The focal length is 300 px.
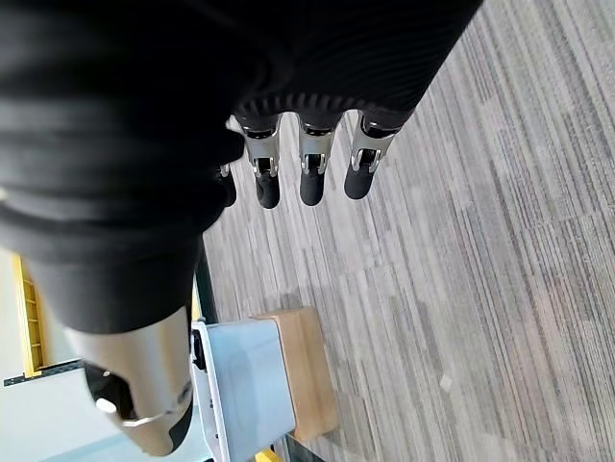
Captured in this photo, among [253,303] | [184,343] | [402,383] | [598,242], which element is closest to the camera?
[184,343]

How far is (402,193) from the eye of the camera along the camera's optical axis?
0.706 meters

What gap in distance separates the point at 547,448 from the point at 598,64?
0.630 m

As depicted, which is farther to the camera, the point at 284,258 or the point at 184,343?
the point at 284,258

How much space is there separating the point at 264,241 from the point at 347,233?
48.4cm

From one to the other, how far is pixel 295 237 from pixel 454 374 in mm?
622

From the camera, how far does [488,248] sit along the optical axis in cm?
57.3

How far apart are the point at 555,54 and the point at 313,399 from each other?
3.361 ft

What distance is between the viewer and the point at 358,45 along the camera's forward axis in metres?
0.062

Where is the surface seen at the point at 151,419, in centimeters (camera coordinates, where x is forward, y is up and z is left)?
(7.0, -4.0, 3.3)

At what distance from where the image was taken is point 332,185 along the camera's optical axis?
88.8 cm

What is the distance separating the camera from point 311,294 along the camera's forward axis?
1.052 m

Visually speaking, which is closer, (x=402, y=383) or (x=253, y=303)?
(x=402, y=383)

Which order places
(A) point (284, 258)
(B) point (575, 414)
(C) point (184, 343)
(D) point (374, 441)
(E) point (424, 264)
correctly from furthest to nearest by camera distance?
(A) point (284, 258), (D) point (374, 441), (E) point (424, 264), (B) point (575, 414), (C) point (184, 343)

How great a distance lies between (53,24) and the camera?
37 millimetres

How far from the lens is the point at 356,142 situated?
5.34 inches

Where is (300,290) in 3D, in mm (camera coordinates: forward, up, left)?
(1107, -163, -27)

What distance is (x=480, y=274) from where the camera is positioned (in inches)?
23.26

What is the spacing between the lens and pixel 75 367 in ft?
5.969

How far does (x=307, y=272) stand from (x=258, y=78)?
3.306 feet

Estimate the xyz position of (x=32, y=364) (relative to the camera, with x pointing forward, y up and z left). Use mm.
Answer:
(1739, -681, 1499)

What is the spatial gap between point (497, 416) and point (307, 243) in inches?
25.81

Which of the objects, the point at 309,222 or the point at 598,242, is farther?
the point at 309,222
